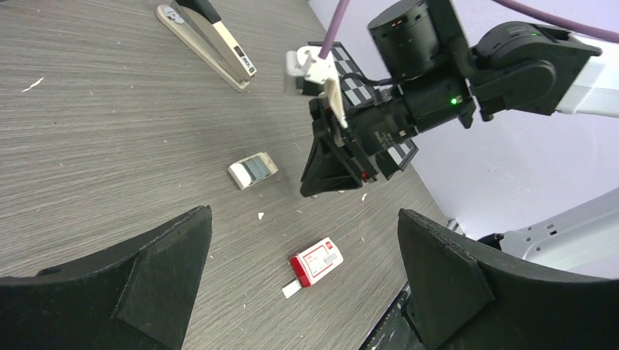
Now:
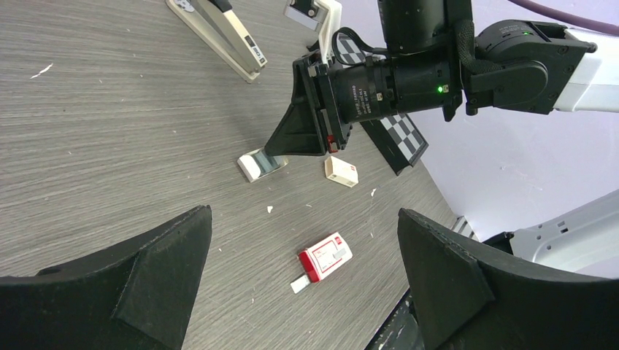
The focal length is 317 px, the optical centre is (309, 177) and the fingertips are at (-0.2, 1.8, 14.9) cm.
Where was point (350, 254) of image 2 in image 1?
[341, 258]
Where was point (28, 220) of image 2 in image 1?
[20, 231]
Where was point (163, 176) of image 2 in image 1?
[154, 186]
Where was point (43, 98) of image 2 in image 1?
[34, 111]
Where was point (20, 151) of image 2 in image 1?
[11, 164]
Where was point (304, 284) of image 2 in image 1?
[296, 288]
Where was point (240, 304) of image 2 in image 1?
[232, 310]
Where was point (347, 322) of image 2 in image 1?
[339, 326]
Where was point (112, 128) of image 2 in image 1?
[102, 139]
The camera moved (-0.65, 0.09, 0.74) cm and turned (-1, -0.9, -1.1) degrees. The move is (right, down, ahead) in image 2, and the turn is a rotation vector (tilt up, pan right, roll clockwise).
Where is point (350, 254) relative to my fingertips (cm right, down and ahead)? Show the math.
Same point in image 1: (341, 258)
Lens distortion: small
Without the rotation = (341, 258) rotated by (1, 0.9, 1.1) degrees = (344, 253)
Parallax in x = 344 - 350 = -6 px, too small to triangulate
Estimated depth ≈ 39.5 cm
Right of the camera = (x - centre x) · depth / focal length = (350 - 309) · 39.5 / 317 = 5.1 cm
Down from the camera = (y - centre y) · depth / focal length = (254 - 177) · 39.5 / 317 = 9.6 cm
Offset = (right, down, depth) - fingertips = (5.1, 9.6, 39.5) - (-0.2, 1.8, 14.9) = (5.3, 7.8, 24.6) cm
Between the fingers? no
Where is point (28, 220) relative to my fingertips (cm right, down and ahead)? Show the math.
Same point in image 1: (20, 231)
Lens distortion: small
Without the rotation = (20, 231) rotated by (1, 0.9, 1.1) degrees = (29, 219)
Parallax in x = 29 - 28 = 1 px, too small to triangulate
Estimated depth ≈ 21.1 cm
Right of the camera ≈ -19.0 cm
Down from the camera ≈ 2.9 cm
Offset = (right, down, depth) - fingertips = (-19.0, 2.9, 21.1) - (-0.2, 1.8, 14.9) = (-18.8, 1.1, 6.2) cm
Between the fingers? no
